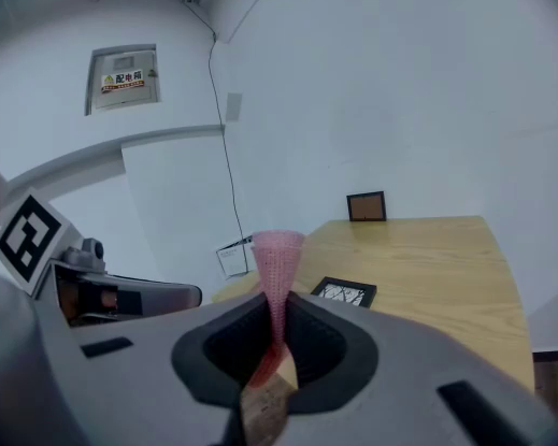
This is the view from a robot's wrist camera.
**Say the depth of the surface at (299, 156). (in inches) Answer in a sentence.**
The camera is 28.9 inches from the surface at (299, 156).

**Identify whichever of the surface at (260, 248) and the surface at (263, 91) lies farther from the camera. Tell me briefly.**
The surface at (263, 91).

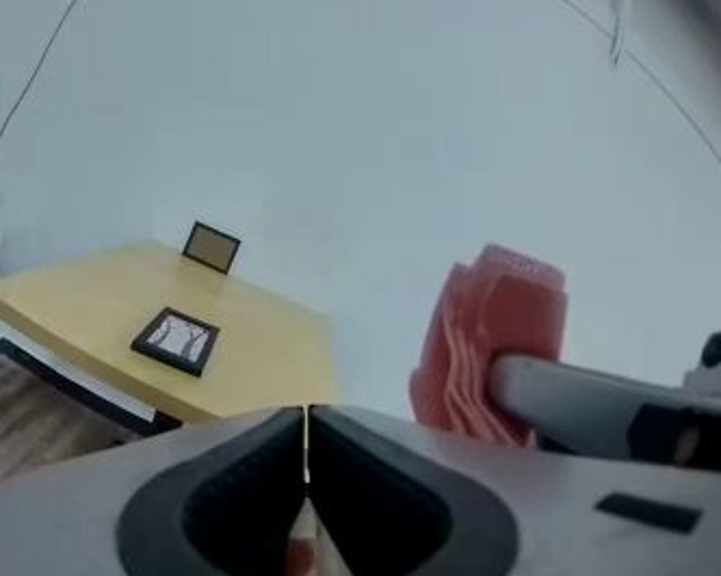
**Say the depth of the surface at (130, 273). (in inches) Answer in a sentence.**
The camera is 23.1 inches from the surface at (130, 273).

